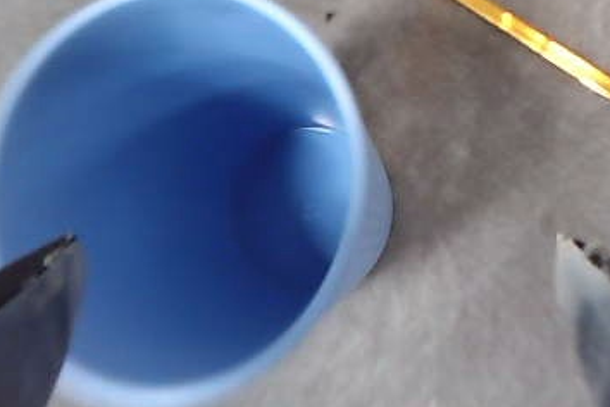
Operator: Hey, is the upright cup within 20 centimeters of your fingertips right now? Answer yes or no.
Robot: yes
